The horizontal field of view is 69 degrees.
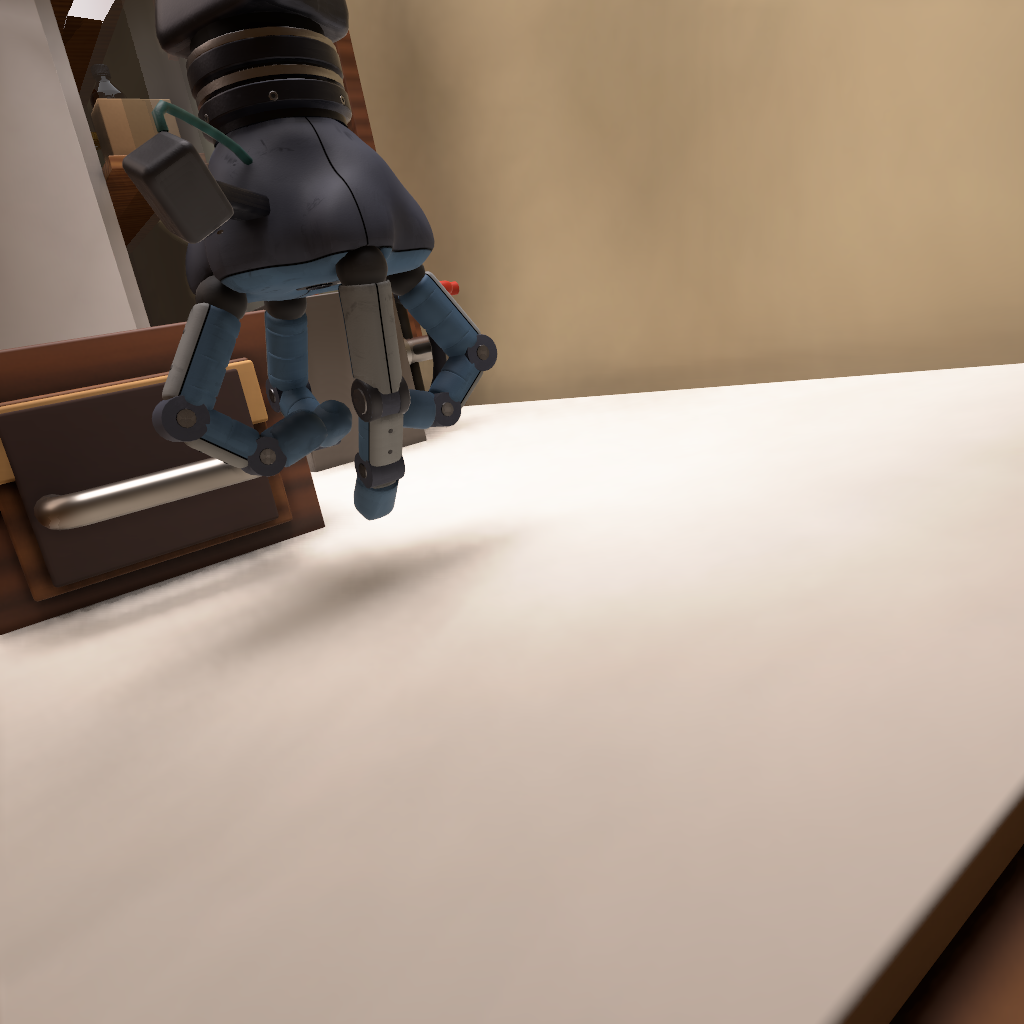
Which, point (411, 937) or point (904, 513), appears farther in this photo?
point (904, 513)

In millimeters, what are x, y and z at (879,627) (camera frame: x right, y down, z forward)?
(98, 31, 199)

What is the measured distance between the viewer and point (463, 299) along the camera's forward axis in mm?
1193

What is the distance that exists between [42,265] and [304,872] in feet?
5.123

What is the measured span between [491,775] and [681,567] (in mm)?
130

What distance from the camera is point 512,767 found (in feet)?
0.558

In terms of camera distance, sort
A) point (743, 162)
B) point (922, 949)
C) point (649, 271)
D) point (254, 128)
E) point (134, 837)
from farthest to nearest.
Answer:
point (649, 271)
point (743, 162)
point (254, 128)
point (134, 837)
point (922, 949)

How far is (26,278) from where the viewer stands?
4.448 ft

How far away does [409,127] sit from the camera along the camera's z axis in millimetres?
1169

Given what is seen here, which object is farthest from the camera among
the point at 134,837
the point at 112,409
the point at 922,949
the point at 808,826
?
the point at 112,409

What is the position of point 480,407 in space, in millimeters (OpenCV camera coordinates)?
(-45, -149, 1059)

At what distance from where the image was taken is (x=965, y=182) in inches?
23.66

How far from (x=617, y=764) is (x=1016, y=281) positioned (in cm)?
62.1

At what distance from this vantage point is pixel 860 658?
18.6 cm

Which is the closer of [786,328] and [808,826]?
[808,826]

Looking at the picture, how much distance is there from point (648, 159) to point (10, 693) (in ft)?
2.616

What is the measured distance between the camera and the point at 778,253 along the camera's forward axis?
74.6cm

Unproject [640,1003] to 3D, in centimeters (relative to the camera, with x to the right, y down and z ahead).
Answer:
(1.8, 7.0, 10.6)

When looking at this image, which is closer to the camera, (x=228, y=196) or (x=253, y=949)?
(x=253, y=949)

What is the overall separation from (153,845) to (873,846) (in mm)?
150

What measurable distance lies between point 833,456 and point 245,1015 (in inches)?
14.03

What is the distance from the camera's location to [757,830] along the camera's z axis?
0.442ft

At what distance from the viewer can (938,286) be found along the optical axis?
2.098 feet
